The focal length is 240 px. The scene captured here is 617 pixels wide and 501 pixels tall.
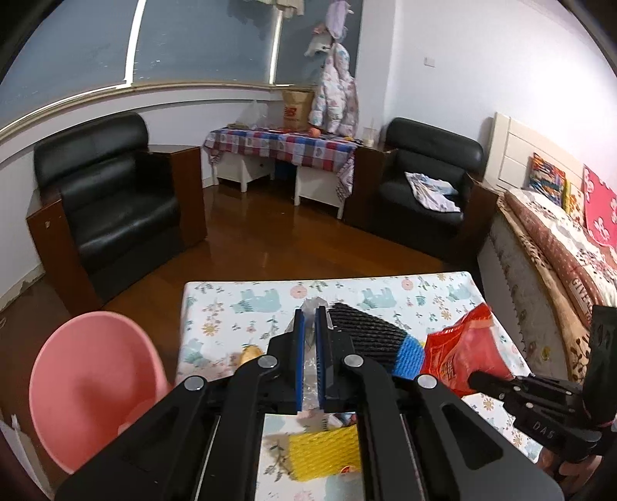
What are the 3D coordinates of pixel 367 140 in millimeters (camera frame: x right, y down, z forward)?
(355, -701, 1312)

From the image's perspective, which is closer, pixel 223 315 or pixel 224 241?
pixel 223 315

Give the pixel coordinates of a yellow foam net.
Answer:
(324, 455)

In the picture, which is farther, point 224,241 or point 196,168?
point 224,241

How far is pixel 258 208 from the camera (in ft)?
5.602

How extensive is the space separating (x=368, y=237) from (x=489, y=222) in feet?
2.611

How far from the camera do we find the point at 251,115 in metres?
1.686

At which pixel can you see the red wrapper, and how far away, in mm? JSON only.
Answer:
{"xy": [459, 358], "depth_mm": 149}

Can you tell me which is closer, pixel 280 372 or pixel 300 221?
pixel 280 372

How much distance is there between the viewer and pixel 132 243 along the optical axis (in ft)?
2.659

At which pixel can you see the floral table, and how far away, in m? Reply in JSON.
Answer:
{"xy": [239, 308], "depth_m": 0.307}

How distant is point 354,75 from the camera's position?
1.540 metres

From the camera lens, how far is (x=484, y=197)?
3.385ft

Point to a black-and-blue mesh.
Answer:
(366, 339)

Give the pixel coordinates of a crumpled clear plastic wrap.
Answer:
(308,370)

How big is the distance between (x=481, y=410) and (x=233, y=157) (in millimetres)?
2094

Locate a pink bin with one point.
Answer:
(88, 385)

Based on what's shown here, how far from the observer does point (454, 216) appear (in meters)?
1.144

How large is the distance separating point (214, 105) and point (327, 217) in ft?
4.578

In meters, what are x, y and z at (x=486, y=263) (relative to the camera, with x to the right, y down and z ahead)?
(0.990, 0.050, 1.056)

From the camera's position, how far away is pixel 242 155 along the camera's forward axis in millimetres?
1761

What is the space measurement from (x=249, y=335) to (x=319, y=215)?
1472 mm

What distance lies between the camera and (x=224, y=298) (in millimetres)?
313
